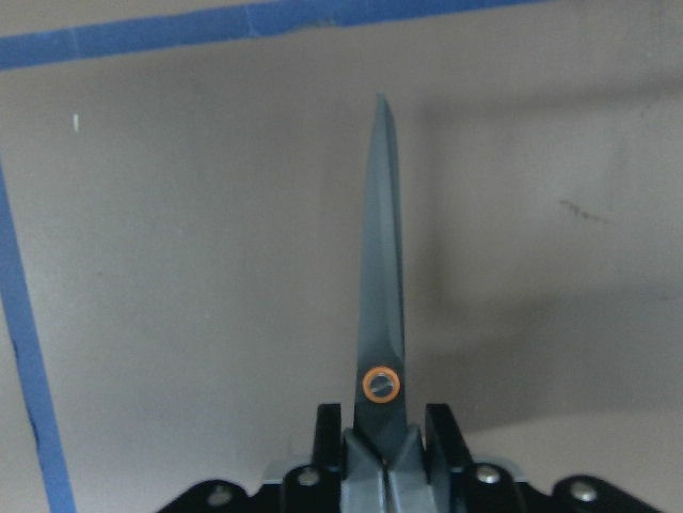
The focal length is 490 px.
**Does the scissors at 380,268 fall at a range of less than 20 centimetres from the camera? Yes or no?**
yes

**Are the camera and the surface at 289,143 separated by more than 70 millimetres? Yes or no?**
yes

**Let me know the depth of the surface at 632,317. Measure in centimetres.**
16.2 centimetres

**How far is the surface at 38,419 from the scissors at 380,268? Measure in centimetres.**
13.7 centimetres

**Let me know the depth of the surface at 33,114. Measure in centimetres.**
16.0 centimetres

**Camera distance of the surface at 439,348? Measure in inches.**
6.5 inches

